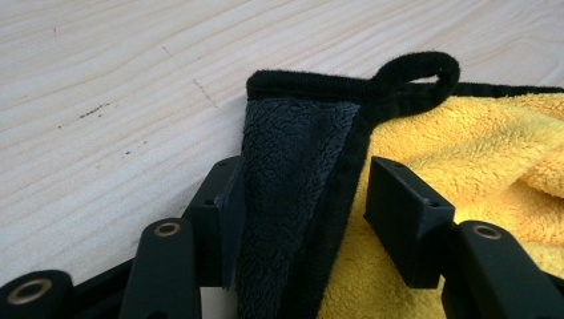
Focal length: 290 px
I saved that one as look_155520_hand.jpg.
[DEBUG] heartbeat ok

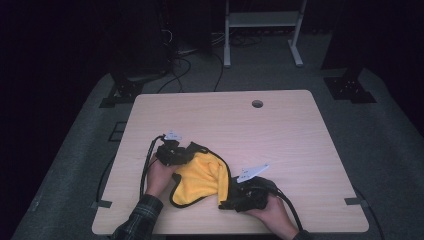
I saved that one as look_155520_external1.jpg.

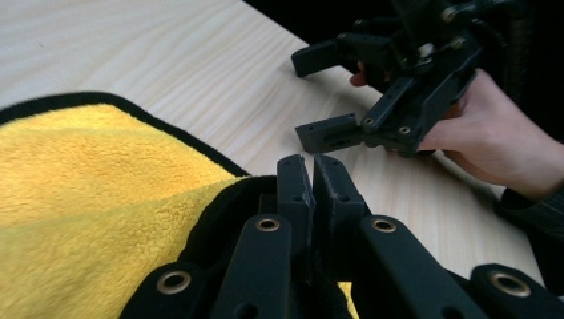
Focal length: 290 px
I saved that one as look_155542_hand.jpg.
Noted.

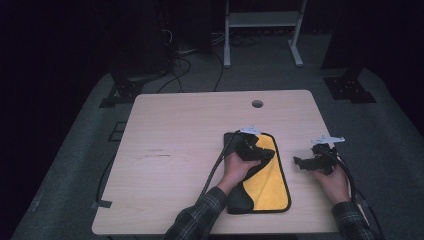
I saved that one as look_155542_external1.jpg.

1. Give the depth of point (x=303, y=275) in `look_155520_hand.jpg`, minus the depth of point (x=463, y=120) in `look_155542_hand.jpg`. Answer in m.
-0.134 metres
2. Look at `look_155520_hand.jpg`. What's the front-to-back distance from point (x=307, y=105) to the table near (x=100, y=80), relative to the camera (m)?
0.037 metres
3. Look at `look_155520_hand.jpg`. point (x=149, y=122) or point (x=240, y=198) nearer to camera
point (x=240, y=198)
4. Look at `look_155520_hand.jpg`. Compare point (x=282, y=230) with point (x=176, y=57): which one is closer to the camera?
point (x=282, y=230)
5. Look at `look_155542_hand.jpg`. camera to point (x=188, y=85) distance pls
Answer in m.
0.202 metres
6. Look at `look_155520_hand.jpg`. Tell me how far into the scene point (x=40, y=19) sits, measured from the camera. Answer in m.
0.142 metres
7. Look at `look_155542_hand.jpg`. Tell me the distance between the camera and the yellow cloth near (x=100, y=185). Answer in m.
0.130 metres
